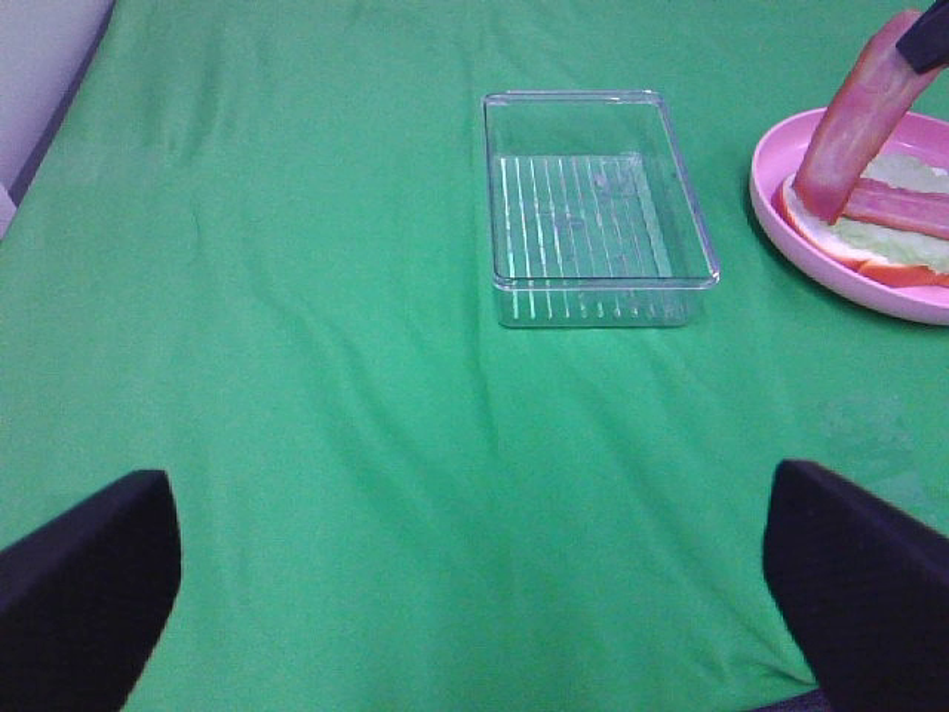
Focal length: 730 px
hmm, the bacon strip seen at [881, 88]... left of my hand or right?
right
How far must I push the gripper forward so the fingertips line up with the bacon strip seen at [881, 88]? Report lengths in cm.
35.2
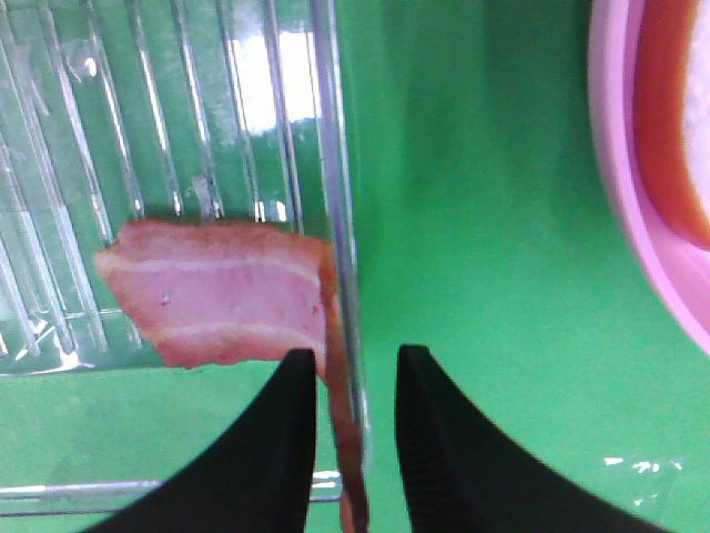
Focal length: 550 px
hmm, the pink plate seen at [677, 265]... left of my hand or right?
right
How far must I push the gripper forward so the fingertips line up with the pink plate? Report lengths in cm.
2.9
